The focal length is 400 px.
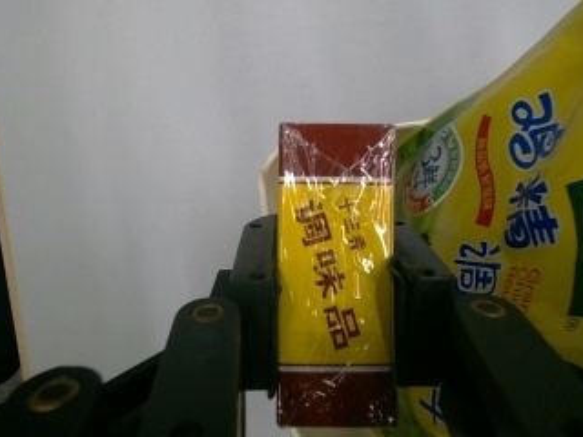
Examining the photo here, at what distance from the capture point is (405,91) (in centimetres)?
26.1

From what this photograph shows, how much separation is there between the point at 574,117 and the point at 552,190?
1.9cm

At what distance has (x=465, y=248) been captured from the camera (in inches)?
5.43

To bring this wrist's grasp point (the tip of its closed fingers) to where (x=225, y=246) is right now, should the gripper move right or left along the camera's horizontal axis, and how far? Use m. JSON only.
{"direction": "left", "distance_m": 0.050}

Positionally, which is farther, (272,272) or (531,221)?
(531,221)

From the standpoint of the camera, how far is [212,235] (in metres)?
0.25

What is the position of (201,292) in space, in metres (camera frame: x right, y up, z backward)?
(-0.056, -0.046, -0.245)

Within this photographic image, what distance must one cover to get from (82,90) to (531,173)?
0.809 ft

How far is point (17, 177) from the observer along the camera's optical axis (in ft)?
0.78

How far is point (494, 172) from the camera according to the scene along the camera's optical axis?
0.13 metres

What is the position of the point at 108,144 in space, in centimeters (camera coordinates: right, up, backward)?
(-11.4, 4.6, -24.4)

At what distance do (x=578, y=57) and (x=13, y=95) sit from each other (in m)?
0.28

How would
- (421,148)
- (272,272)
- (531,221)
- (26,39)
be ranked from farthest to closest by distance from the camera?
(26,39), (421,148), (531,221), (272,272)

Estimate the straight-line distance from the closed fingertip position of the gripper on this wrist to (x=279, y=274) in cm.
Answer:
2.7

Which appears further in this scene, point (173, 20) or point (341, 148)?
point (173, 20)

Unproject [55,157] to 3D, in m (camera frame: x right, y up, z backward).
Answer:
(-0.145, 0.038, -0.241)

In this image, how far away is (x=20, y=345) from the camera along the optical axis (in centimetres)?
23.6

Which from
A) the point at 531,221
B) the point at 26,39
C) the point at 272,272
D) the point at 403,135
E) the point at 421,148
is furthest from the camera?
the point at 26,39

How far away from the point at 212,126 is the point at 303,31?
0.09 m

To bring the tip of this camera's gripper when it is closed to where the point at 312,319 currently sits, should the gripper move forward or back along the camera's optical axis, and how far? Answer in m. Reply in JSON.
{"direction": "back", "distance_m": 0.026}

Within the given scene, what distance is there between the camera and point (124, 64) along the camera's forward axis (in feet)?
0.81

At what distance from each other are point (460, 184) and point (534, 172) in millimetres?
36

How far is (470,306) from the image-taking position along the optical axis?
0.07m

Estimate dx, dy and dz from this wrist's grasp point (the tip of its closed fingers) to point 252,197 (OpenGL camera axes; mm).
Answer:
(-33, 22, -138)

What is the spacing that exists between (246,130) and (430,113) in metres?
0.12

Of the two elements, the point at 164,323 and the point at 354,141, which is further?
the point at 164,323

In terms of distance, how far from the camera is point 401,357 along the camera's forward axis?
0.264 ft
